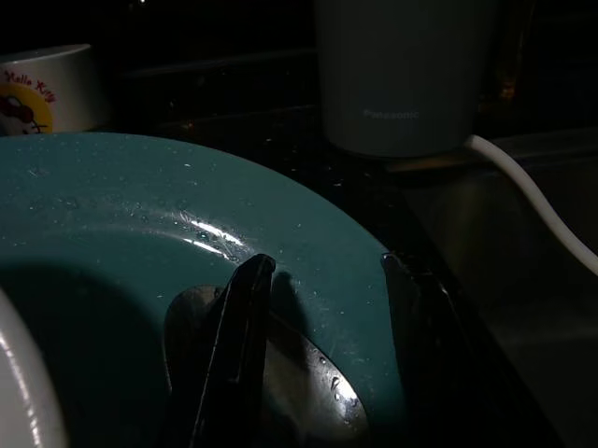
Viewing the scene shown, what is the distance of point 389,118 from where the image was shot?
0.813 feet

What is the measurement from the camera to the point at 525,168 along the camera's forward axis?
0.301 m

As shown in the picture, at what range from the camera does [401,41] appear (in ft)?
0.730

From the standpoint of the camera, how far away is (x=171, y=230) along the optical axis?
0.148 metres

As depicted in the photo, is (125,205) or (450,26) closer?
(125,205)

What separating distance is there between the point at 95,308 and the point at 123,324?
0.040ft

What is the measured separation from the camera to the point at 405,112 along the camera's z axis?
245 millimetres

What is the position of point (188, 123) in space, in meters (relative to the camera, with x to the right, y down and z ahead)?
(-0.111, -0.093, 0.367)

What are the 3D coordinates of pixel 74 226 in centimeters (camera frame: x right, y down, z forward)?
(-8.7, 0.2, 14.4)

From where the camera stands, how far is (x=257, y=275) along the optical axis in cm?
9.8

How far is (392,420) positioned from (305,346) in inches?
1.24

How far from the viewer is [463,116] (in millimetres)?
257

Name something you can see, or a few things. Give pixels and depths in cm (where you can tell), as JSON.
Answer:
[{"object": "metal spoon", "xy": [280, 372], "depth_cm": 11.1}, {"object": "tall grey water-filter canister", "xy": [402, 70]}, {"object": "teal plate", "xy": [112, 204], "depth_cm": 14.9}]

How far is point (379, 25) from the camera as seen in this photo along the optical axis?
0.221 metres

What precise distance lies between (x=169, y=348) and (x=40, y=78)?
25.2 centimetres

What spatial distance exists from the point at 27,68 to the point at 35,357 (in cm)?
27.1

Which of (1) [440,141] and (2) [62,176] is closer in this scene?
(2) [62,176]

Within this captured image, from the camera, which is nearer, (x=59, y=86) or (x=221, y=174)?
(x=221, y=174)
